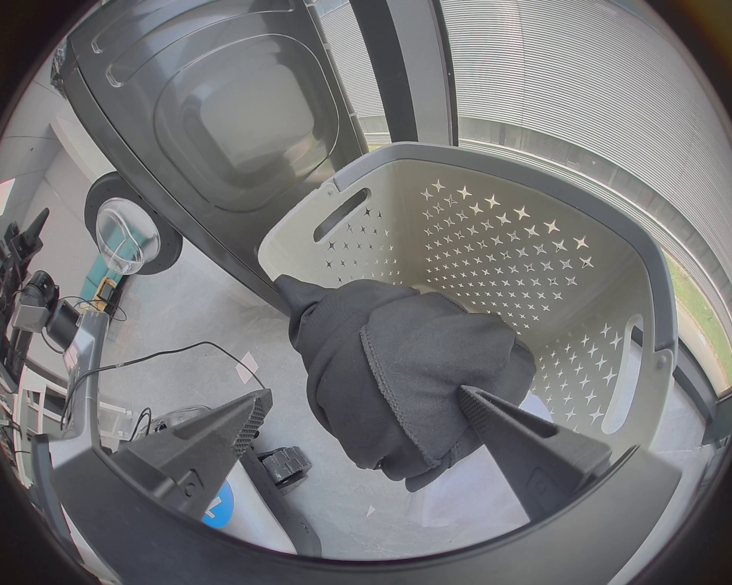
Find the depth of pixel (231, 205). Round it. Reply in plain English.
Measured from the camera, pixel (231, 205) is 10 inches away.
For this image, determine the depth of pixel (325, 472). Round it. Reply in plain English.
Pixel (325, 472) has a depth from the camera of 14 inches.
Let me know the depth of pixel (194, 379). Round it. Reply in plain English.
The z-distance from the camera to pixel (194, 379) is 23 inches.
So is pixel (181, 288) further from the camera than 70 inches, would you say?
no
